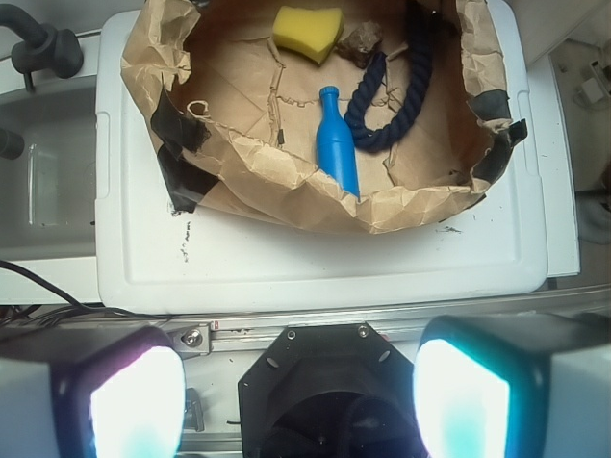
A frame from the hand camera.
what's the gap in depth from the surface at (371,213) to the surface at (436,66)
Looks like 8.5 centimeters.
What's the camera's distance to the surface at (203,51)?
Somewhere near 28.6 centimeters.
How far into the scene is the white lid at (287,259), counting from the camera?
Looks like 28.9 centimeters.
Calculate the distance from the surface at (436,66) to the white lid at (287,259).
I'd say 21.7 centimeters.
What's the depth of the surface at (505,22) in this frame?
It's about 30.1 centimeters away.
